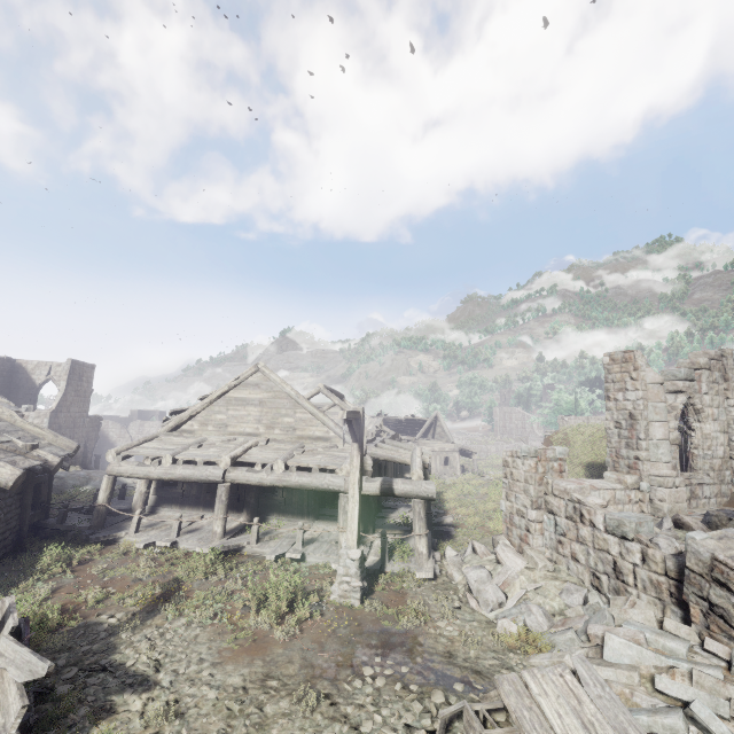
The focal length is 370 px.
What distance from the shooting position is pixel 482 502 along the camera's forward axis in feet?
58.9

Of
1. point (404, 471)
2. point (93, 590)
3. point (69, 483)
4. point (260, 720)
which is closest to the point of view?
point (260, 720)

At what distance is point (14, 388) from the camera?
98.7ft

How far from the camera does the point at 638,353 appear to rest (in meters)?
12.6

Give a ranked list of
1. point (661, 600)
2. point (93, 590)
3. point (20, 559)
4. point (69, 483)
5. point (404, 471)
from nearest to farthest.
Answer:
point (661, 600) < point (93, 590) < point (20, 559) < point (69, 483) < point (404, 471)

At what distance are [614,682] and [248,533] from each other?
35.2ft

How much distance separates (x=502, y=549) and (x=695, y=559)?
4676mm

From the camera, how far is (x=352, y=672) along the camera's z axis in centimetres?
664

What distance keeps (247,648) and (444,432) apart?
33.3 metres

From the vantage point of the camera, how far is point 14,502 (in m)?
11.4

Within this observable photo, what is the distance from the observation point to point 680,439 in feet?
43.0

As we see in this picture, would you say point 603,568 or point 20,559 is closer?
point 603,568

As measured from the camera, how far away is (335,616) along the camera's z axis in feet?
27.0

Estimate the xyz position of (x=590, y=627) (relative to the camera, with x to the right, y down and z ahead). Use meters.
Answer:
(4.32, 5.06, 7.11)

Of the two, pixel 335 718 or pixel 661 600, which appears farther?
pixel 661 600

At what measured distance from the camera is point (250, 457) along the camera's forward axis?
1315cm

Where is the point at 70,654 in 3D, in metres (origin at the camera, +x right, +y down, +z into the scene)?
(-5.50, 5.33, 6.81)

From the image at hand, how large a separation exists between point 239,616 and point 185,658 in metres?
1.49

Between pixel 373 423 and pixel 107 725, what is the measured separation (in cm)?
1728

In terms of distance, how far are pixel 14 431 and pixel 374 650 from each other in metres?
14.3

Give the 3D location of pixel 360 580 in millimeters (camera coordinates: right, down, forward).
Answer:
(-157, 5327, 9141)

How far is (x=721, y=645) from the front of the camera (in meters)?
6.18

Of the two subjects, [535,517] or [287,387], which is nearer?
[535,517]
